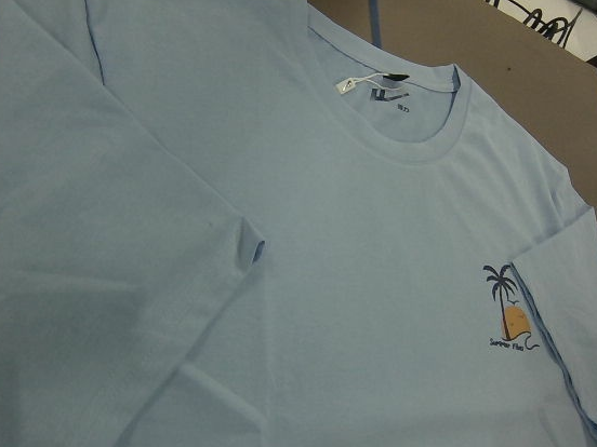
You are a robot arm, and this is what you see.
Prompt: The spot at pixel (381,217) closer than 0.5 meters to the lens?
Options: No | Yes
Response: Yes

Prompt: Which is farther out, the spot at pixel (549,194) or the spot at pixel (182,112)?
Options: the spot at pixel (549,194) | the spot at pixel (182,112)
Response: the spot at pixel (549,194)

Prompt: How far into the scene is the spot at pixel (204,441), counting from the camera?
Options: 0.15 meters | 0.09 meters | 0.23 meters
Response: 0.23 meters

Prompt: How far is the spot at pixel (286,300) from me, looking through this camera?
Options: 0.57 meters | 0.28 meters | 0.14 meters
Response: 0.28 meters

